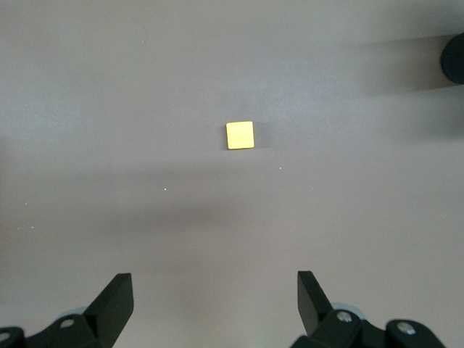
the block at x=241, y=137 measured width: 5.1 centimetres.
